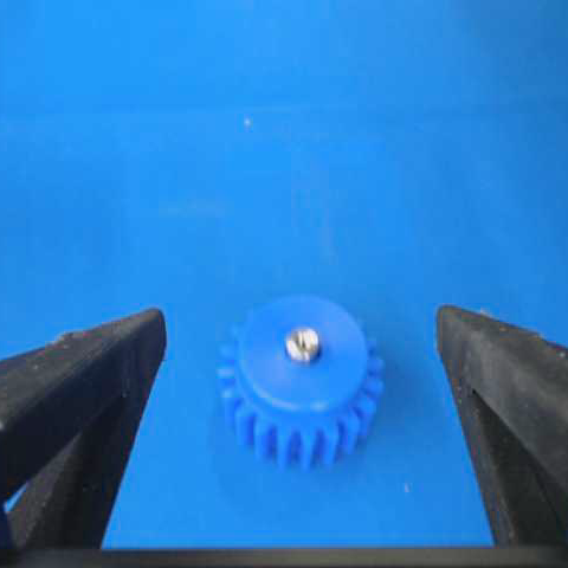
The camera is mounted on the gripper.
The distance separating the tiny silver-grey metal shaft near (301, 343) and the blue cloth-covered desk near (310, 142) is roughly fourteen centimetres.
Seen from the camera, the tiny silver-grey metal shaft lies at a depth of twenty-eight centimetres.
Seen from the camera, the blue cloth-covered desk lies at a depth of thirty-nine centimetres.
